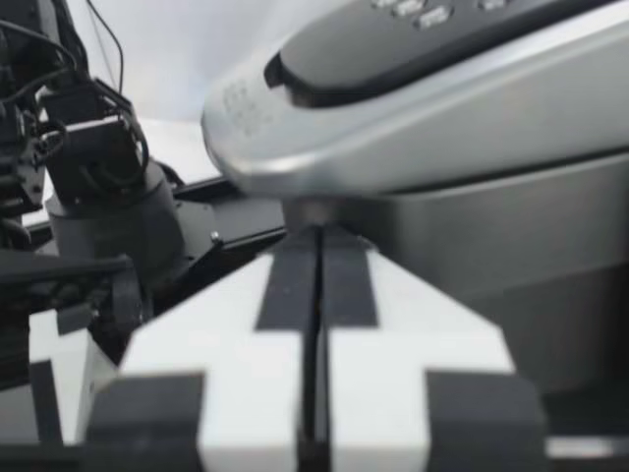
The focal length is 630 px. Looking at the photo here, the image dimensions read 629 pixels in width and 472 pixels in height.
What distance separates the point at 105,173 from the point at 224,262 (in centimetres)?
15.9

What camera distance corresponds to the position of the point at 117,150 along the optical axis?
544 mm

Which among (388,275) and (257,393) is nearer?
(257,393)

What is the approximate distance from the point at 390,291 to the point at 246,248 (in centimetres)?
58.4

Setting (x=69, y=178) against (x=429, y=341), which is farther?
(x=69, y=178)

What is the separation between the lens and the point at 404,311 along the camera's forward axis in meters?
0.078

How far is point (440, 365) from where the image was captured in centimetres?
6.5

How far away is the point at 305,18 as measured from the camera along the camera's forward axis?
2.550 ft

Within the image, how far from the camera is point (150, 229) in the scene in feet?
1.946

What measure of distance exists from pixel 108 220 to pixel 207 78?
350mm

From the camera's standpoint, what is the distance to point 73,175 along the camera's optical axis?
0.550 meters

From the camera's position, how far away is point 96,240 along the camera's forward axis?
572 mm

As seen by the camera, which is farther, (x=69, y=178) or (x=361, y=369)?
(x=69, y=178)

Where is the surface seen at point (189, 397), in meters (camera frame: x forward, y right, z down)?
(0.061, -0.012, 0.015)

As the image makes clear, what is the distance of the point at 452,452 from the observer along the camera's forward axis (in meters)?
0.056

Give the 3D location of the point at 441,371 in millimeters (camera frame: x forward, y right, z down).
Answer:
(64, 13, 13)

